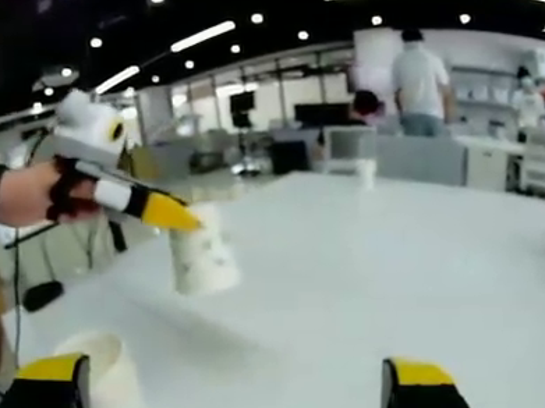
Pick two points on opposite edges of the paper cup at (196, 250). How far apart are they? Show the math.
True size ~ 5.8 cm
Opposite edges: (172, 259), (228, 241)
Size in the image = sqrt((228 - 172)**2 + (259 - 241)**2) = 59 px
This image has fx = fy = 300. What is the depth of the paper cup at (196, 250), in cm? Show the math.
Distance = focal length * true size / size in the image = 300 * 5.8 / 59 = 29.5 cm
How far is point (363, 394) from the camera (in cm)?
24.7
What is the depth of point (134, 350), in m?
0.363
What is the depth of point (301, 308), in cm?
40.5
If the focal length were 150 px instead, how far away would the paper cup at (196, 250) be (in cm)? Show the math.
Distance = focal length * true size / size in the image = 150 * 5.8 / 59 = 14.7 cm
